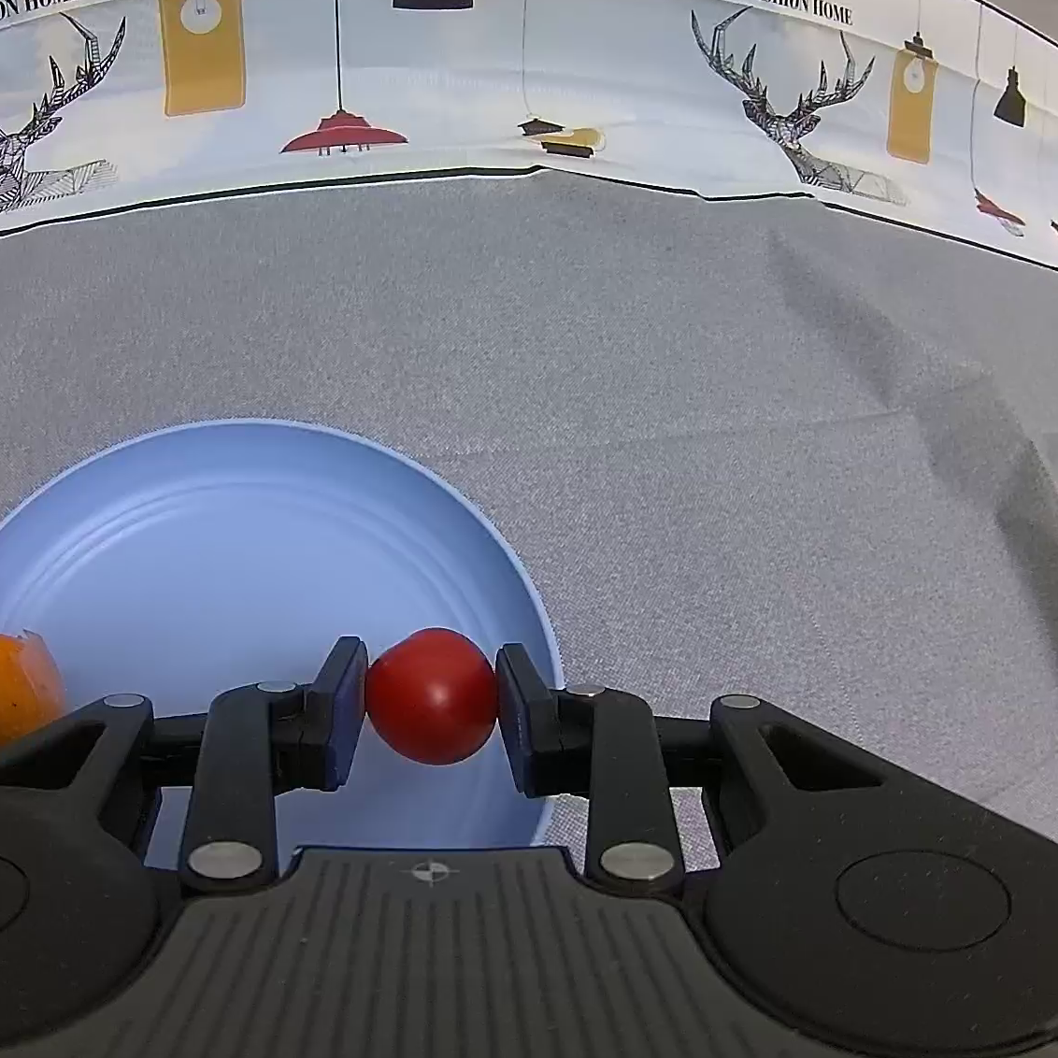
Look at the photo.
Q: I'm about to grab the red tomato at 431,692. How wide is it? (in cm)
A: 2.7 centimeters.
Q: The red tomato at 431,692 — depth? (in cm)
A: 13.4 centimeters.
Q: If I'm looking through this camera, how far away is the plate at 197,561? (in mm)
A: 231 millimeters.
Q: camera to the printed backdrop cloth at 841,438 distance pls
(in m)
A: 0.287 meters.
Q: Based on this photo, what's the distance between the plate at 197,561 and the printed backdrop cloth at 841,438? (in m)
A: 0.281 meters.
